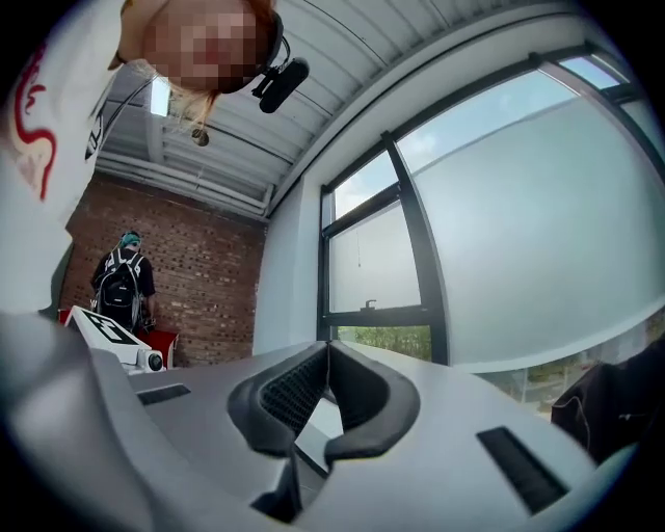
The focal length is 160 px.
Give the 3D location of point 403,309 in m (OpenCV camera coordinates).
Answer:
(0.425, 0.270, 0.815)

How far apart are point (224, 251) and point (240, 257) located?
0.750 ft

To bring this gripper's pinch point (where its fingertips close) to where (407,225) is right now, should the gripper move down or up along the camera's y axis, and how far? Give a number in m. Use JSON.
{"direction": "up", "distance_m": 0.274}

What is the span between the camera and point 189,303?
57.49 inches

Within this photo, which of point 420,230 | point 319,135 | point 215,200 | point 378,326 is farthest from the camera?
point 215,200

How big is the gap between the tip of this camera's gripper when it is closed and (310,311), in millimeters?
1260

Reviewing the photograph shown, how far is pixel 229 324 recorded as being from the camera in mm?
1726

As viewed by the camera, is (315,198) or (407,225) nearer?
(407,225)

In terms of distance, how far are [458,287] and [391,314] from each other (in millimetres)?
406

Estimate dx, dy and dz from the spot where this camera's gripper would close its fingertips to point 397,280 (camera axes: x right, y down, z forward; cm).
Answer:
(43.5, 6.2, 81.5)

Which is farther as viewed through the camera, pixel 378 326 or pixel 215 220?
pixel 215 220

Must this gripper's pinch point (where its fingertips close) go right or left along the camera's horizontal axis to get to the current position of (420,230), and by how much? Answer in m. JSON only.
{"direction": "right", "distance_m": 0.538}

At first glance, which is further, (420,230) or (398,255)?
(398,255)

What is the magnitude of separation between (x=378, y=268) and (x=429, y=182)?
0.707 meters

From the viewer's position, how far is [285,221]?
5.944 feet

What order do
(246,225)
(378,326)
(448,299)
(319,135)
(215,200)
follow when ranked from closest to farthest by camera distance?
(448,299) → (378,326) → (319,135) → (215,200) → (246,225)

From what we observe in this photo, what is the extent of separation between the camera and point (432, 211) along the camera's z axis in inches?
33.78

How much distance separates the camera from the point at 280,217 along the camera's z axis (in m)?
2.038

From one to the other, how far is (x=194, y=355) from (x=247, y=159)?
98.53 inches

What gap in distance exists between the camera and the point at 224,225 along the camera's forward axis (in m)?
1.978

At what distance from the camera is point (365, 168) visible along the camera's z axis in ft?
4.673

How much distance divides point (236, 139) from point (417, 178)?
1934mm

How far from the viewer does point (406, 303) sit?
0.835 metres

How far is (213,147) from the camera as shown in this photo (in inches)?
54.49

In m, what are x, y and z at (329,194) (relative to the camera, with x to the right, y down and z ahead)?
(0.014, -0.813, 1.810)

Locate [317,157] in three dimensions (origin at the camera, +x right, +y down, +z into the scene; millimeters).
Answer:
(-126, -1166, 1555)

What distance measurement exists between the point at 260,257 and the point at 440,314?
227.3cm
